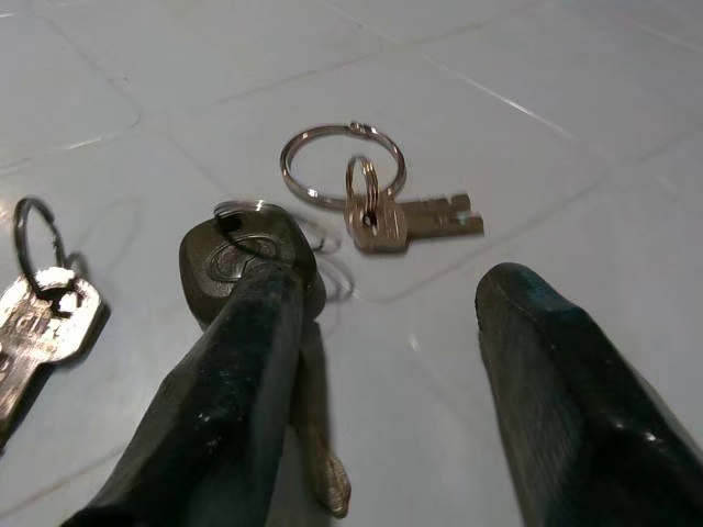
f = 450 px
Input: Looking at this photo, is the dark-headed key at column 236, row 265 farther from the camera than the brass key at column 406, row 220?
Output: Nope
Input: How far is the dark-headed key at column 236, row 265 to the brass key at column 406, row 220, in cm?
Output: Approx. 5.3 centimeters
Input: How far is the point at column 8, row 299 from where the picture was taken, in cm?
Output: Approx. 10.9 centimeters
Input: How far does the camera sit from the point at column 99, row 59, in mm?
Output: Approx. 183 millimeters
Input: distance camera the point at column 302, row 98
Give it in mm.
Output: Approx. 173 millimeters
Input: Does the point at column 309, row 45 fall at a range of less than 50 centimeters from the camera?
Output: Yep
